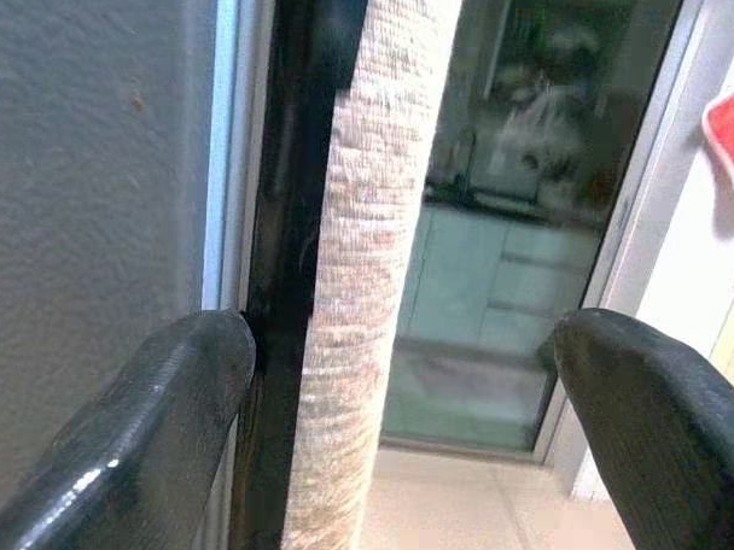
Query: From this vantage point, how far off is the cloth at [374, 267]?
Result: ~3.8 inches
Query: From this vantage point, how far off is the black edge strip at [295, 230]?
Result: ~3.6 inches
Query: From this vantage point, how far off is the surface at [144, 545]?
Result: ~2.4 inches
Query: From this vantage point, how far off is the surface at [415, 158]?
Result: ~3.8 inches
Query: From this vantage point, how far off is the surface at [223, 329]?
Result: ~3.4 inches
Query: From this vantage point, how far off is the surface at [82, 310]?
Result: ~4.0 inches
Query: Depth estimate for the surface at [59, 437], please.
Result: ~2.5 inches
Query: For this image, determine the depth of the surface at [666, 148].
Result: ~39.3 inches
